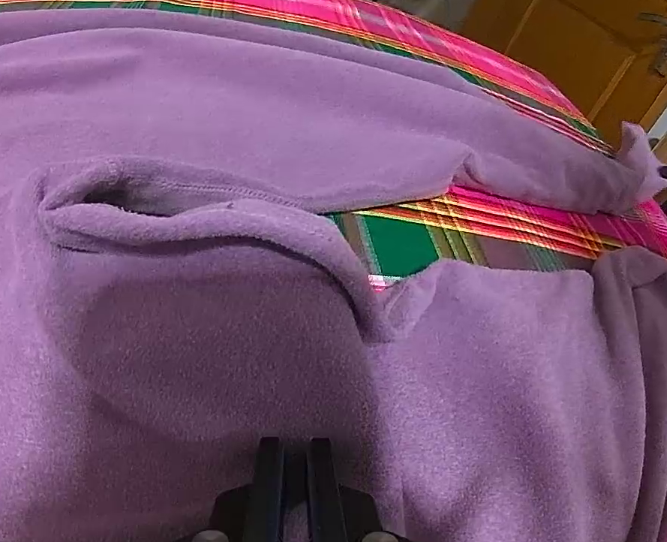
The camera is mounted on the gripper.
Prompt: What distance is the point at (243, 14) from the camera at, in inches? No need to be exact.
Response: 14 inches

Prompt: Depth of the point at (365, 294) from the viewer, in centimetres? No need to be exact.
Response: 15 centimetres

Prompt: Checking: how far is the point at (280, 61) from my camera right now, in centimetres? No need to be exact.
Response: 24 centimetres

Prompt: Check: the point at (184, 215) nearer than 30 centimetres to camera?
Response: Yes

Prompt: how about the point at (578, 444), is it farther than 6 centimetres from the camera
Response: Yes

